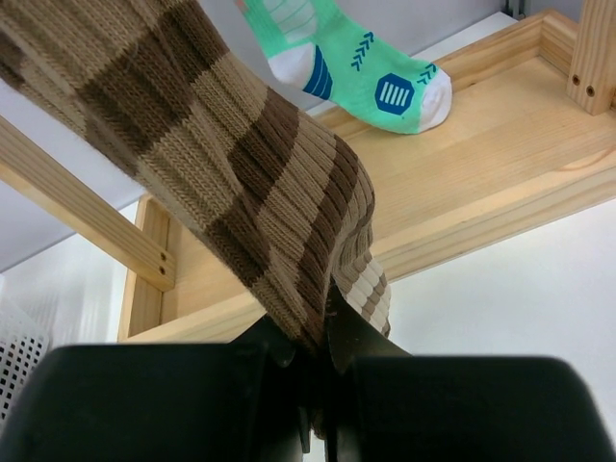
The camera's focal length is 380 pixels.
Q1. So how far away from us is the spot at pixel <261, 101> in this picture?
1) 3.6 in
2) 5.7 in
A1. 1

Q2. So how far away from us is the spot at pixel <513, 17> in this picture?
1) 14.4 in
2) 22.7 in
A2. 2

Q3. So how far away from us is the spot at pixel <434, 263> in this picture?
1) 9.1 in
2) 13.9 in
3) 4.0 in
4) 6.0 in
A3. 2

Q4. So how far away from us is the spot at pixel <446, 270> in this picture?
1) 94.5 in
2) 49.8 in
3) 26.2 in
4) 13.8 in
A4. 4

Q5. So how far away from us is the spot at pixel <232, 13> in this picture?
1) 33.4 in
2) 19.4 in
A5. 2

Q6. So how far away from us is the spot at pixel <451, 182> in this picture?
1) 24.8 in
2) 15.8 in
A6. 2

